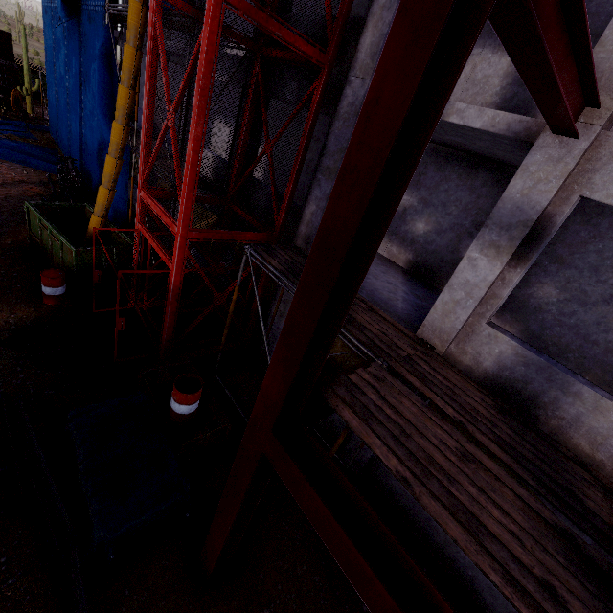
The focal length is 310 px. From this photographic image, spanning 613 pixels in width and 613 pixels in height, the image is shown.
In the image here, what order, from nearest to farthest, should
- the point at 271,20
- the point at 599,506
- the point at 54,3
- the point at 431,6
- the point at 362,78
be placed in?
1. the point at 431,6
2. the point at 599,506
3. the point at 271,20
4. the point at 362,78
5. the point at 54,3

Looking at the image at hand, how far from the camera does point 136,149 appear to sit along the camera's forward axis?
11188 millimetres

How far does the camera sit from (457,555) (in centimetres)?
606

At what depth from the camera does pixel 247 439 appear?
3404 mm

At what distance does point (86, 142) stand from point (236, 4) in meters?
15.5

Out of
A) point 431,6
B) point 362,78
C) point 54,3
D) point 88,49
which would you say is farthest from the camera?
point 54,3

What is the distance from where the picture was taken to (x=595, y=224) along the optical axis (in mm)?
7008

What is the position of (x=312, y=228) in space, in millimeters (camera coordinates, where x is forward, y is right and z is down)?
(7629, 155, -1943)

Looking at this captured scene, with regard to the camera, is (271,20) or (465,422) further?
(271,20)

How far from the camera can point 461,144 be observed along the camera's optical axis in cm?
740

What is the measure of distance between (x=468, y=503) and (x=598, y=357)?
269 inches

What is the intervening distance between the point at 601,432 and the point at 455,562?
396 centimetres

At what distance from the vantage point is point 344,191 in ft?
6.88

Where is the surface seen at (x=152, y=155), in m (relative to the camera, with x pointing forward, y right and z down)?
(7.18, -3.60, -3.53)

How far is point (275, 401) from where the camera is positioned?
2949 mm

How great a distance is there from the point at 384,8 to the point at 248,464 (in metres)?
7.95

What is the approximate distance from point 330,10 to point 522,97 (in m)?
5.27

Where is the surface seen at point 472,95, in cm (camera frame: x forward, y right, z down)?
(845, 458, -582)

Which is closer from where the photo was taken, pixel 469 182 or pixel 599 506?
pixel 599 506

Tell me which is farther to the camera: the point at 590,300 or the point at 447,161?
the point at 447,161

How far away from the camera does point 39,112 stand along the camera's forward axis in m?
29.1

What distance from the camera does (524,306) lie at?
815 cm

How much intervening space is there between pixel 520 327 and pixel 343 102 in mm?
7199
